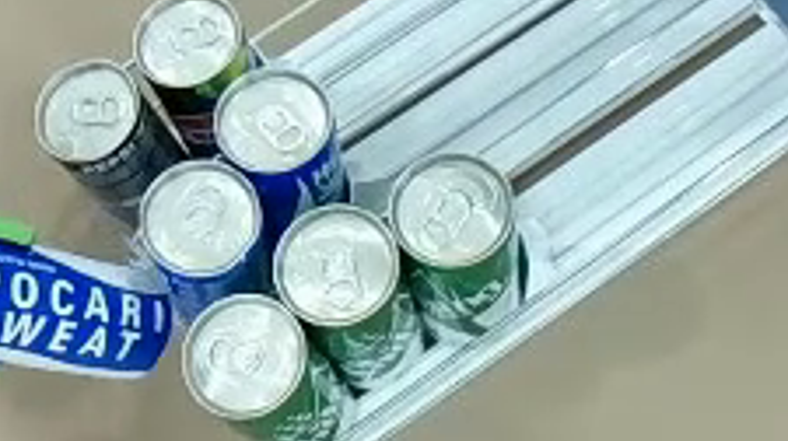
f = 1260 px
The real width of the slim green aluminium beverage can at column 450, row 197 is roughly 5 centimeters.
